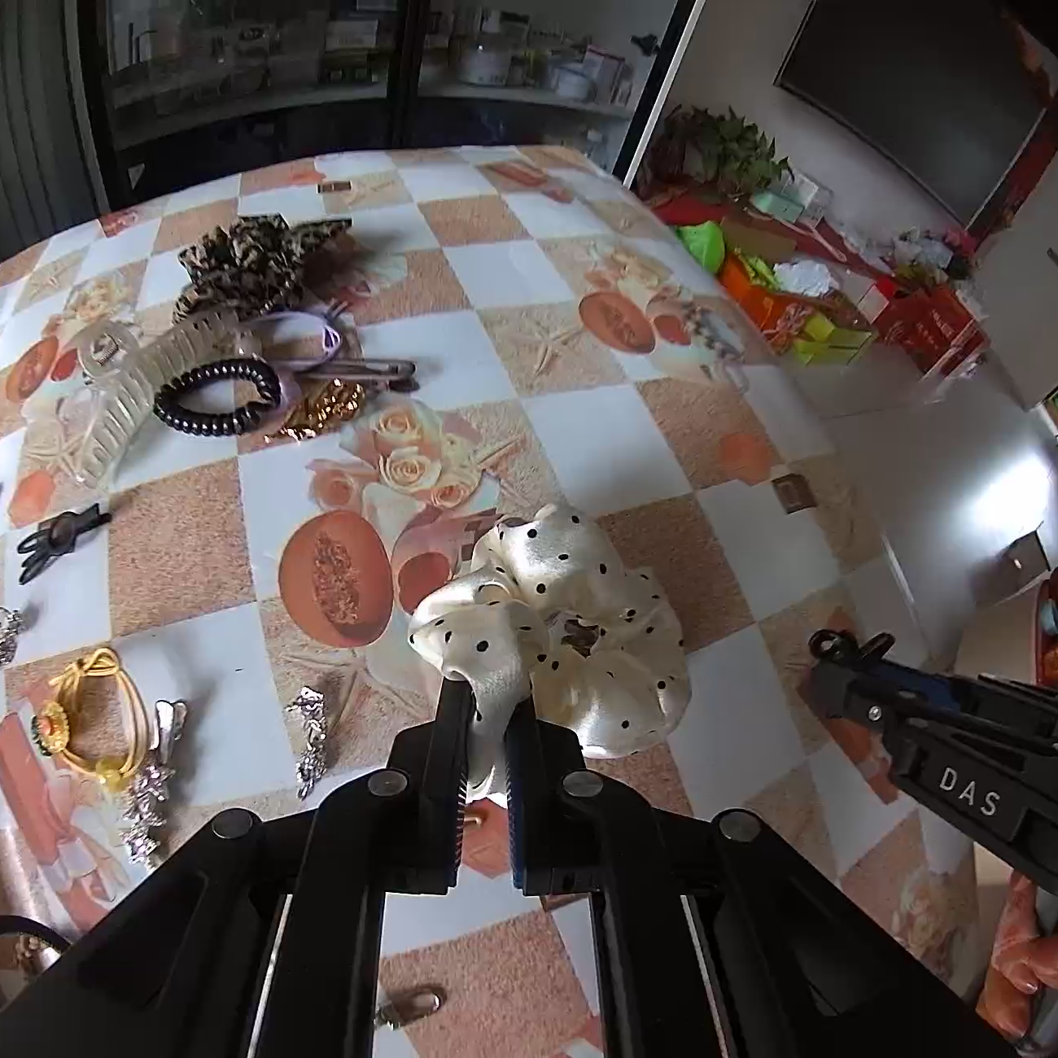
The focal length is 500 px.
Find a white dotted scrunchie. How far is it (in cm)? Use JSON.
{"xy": [548, 618], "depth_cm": 12.9}
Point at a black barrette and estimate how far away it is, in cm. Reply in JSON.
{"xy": [55, 538], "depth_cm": 15.3}
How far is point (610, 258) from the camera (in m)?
0.280
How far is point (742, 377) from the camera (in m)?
0.249
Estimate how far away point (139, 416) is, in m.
0.182
